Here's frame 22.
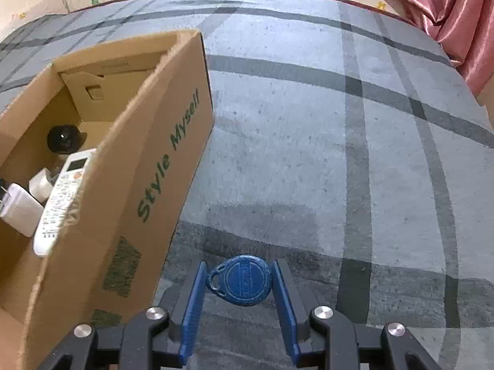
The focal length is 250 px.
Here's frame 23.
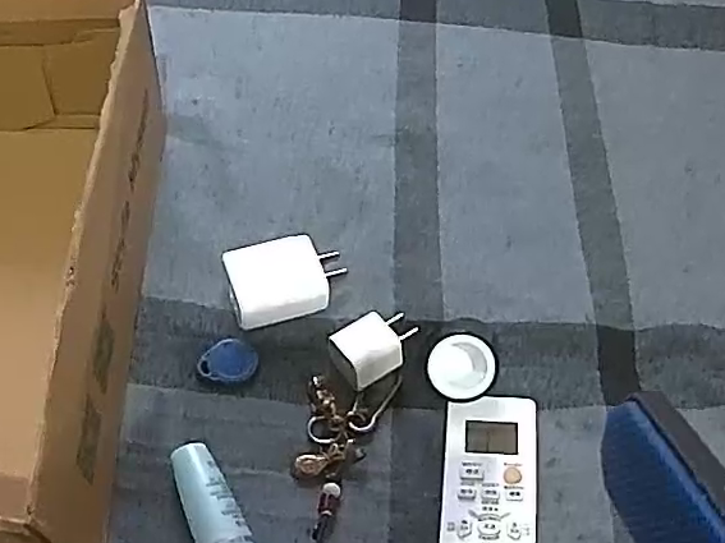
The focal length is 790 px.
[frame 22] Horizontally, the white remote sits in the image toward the left.
